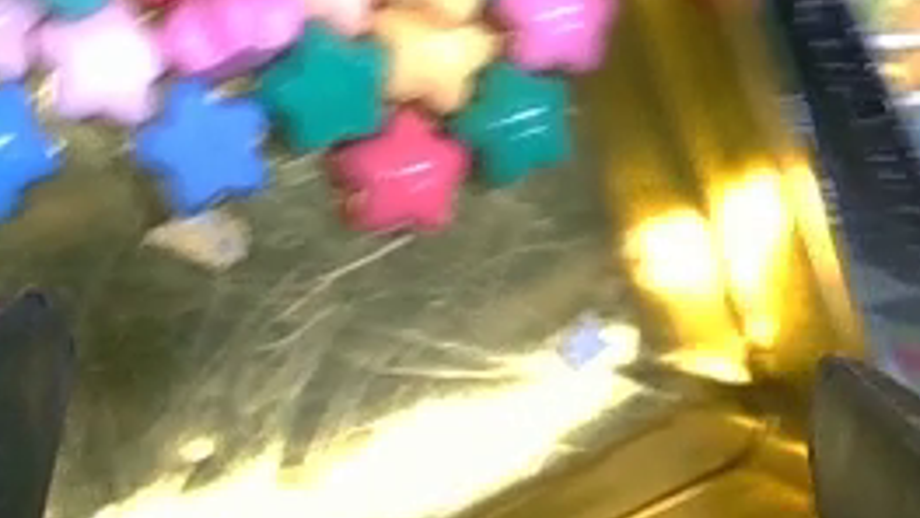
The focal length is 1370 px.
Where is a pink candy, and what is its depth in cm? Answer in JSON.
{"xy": [236, 26], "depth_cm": 23.3}
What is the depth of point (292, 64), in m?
0.242
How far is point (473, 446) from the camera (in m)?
0.272
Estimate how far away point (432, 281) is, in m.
0.268
